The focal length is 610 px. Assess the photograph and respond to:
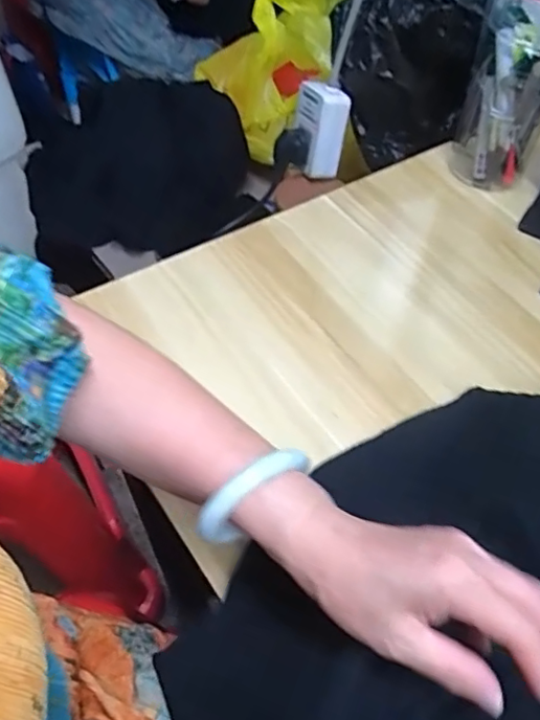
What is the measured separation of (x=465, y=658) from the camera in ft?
0.835

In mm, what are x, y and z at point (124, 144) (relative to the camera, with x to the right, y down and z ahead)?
(-196, -287, 890)

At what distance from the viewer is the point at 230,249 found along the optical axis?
599 millimetres

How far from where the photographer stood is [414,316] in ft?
1.818

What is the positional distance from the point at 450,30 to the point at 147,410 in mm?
559

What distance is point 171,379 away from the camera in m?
0.344

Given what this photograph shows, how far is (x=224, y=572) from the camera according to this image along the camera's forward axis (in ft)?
1.313

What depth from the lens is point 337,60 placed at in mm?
701

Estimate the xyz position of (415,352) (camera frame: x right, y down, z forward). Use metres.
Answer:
(0.129, -0.003, 0.524)

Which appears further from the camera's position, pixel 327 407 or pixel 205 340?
pixel 205 340

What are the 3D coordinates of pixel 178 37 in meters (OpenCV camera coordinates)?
(-0.208, -0.752, 1.565)

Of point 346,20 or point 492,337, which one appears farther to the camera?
point 346,20

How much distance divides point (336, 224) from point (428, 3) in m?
0.232

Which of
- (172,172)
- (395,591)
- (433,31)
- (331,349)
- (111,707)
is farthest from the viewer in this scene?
(172,172)

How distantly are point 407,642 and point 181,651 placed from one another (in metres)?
0.189

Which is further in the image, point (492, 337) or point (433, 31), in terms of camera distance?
point (433, 31)

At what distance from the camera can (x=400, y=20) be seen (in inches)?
25.72

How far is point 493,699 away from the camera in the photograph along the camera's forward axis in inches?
9.83

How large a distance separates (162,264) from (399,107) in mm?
341

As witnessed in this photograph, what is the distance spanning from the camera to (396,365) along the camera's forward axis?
51.4cm

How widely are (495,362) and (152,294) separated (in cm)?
30.8

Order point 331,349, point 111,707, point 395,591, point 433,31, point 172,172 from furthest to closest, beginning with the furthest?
point 172,172 → point 433,31 → point 331,349 → point 111,707 → point 395,591

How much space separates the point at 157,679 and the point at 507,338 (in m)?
0.413
